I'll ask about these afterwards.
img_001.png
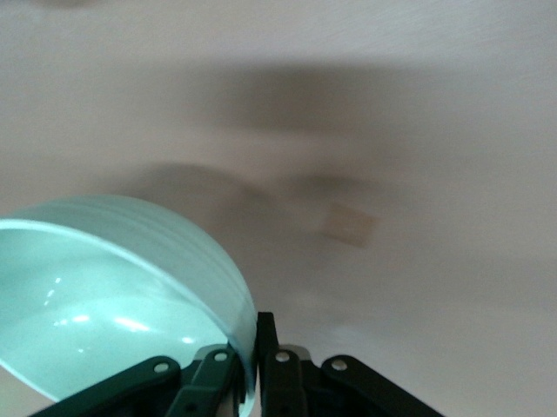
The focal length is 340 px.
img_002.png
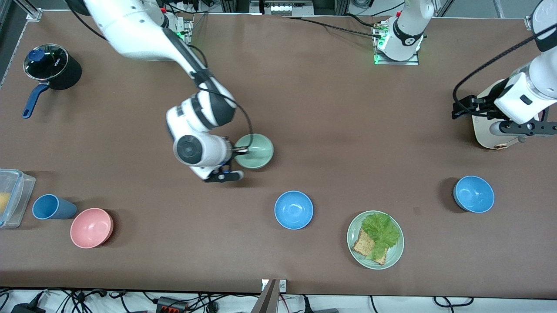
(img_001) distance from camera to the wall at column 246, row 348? Close to 0.126 m.
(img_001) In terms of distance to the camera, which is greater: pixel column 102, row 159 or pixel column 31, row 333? Pixel column 102, row 159 is more distant.
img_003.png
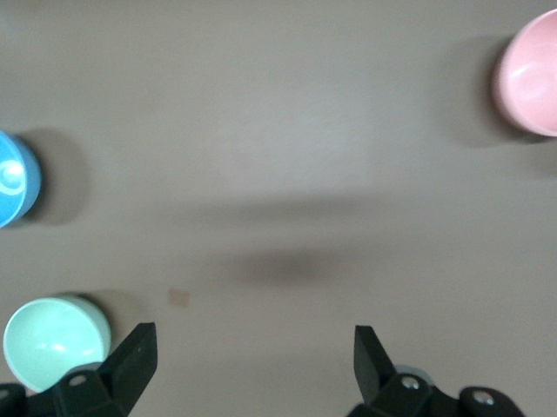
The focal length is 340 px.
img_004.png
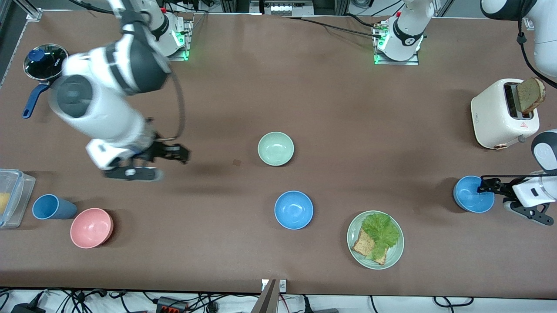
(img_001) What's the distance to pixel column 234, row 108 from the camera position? That's 0.186 m.
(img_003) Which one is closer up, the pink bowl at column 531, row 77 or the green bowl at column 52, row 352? Should be the pink bowl.
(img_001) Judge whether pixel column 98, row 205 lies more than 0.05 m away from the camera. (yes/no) yes
